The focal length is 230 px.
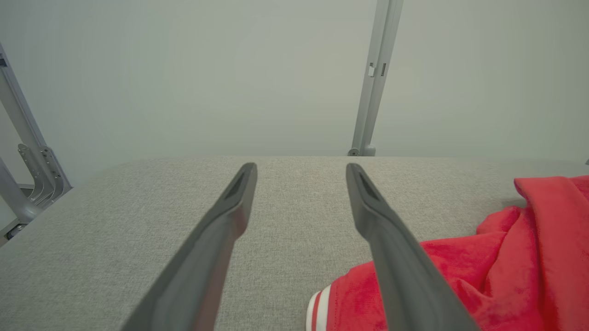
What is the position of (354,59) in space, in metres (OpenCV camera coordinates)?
(0.162, -0.271, 0.612)

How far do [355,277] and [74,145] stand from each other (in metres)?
0.91

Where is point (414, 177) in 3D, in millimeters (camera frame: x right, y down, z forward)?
(192, 31, 361)

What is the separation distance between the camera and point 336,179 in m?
0.35

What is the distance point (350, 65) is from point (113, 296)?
653 millimetres

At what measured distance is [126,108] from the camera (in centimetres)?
63.5

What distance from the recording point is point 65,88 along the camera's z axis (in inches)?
23.45

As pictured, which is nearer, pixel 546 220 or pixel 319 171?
pixel 546 220

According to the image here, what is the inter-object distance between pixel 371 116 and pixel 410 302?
0.70 meters

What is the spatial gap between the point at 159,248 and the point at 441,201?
0.35 meters

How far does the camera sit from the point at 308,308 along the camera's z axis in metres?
0.17

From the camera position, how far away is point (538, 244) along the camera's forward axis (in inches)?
7.84

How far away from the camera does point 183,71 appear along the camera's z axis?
59.9 cm

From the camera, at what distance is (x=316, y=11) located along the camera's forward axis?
55.2 cm

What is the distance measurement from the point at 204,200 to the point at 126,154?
1.959 feet

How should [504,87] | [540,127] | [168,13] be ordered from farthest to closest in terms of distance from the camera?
[540,127], [504,87], [168,13]

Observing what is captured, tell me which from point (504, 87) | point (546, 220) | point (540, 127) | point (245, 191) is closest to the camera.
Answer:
point (245, 191)

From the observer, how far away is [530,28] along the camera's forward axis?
1.947 ft

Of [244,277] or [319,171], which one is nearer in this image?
[244,277]

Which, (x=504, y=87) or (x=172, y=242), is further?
(x=504, y=87)

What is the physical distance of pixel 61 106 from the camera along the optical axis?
61.8 centimetres

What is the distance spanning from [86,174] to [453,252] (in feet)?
3.30

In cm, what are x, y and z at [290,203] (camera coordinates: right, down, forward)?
(-0.6, 5.8, 28.9)
